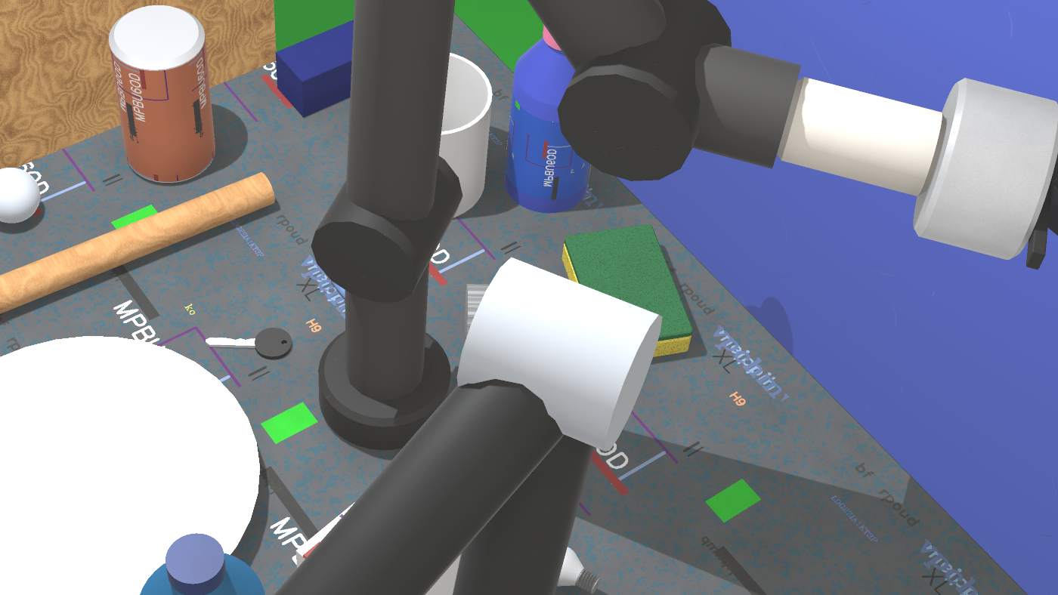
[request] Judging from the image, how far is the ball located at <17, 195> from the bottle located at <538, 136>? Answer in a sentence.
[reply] It comes to 370mm.
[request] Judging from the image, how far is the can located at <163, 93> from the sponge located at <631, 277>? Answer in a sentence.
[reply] It comes to 352mm.
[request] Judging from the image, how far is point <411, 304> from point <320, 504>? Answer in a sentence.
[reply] It comes to 153mm.
